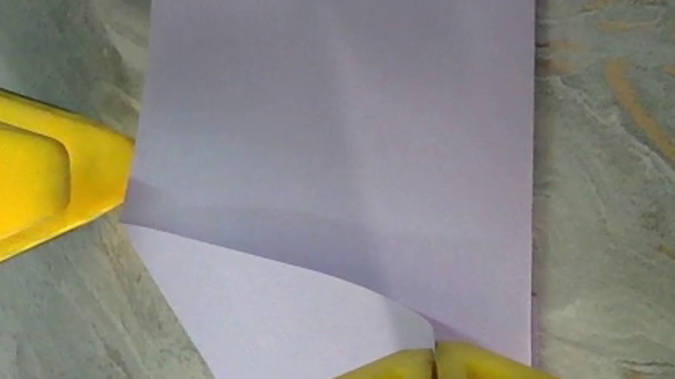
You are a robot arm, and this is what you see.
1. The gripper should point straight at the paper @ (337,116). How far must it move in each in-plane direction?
Approximately 2.0 centimeters left and 1.8 centimeters up.
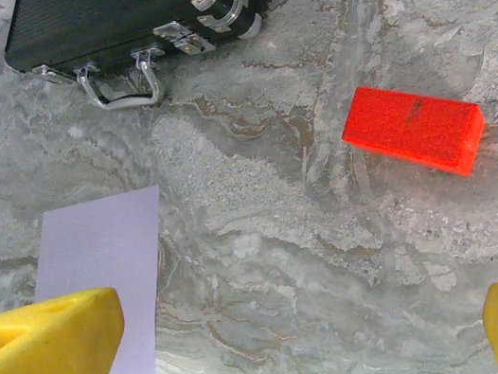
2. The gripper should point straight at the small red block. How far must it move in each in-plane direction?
Approximately 5.8 centimeters right and 1.4 centimeters up.
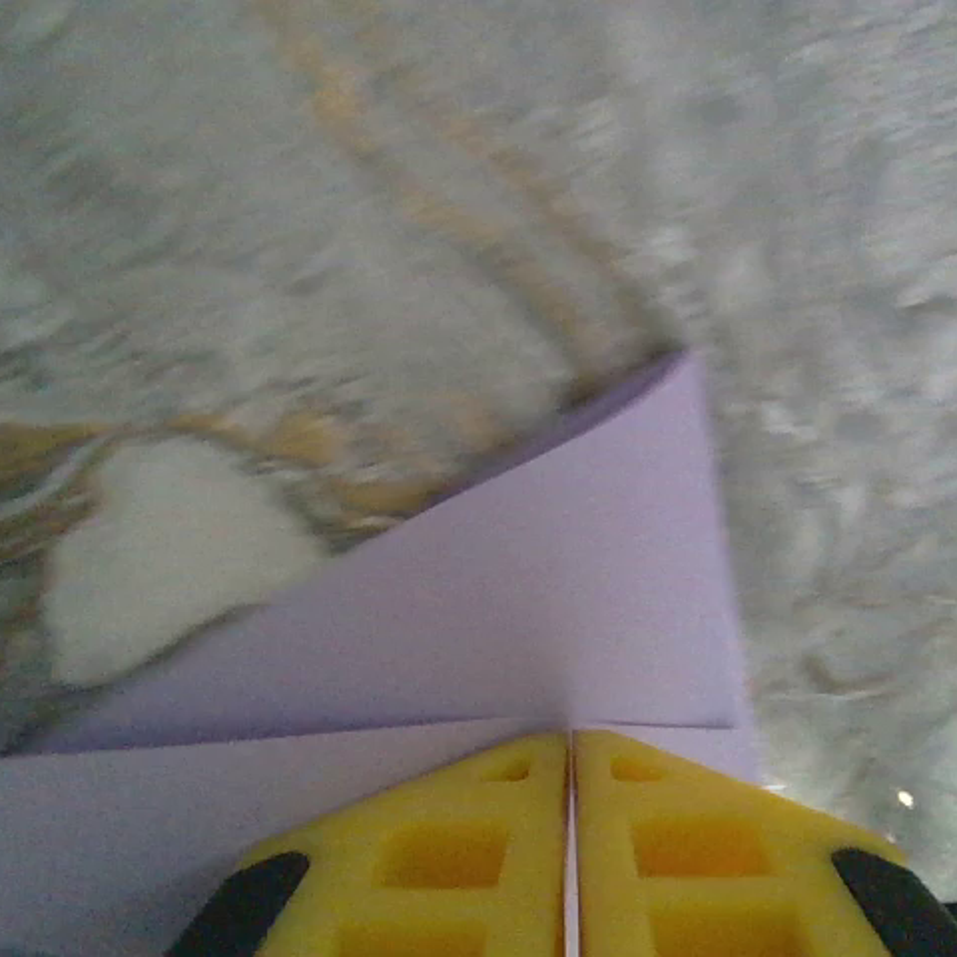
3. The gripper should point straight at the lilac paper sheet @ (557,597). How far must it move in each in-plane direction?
Approximately 0.1 centimeters left and 2.3 centimeters up.
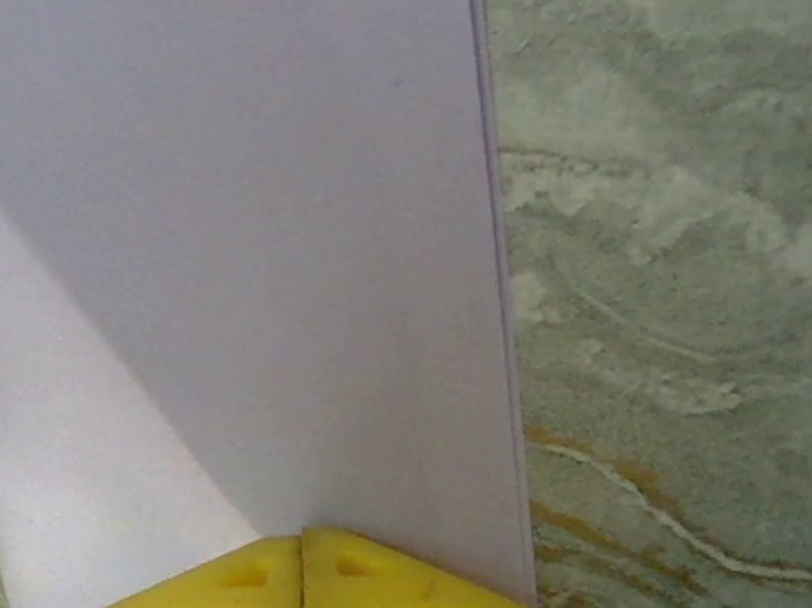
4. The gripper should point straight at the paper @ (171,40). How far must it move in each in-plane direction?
Approximately 1.5 centimeters left and 5.9 centimeters up.
